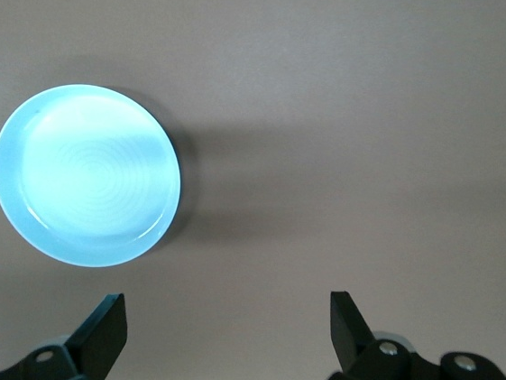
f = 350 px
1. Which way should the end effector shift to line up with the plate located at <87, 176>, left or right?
left
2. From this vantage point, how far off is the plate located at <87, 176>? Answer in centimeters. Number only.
35.8
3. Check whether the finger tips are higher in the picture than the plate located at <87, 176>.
no
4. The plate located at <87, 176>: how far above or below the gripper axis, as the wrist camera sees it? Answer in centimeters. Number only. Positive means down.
-3.2
